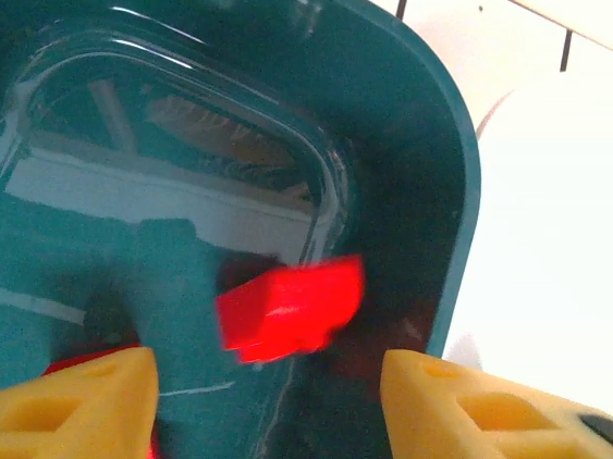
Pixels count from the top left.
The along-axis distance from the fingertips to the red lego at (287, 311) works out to 3 centimetres.
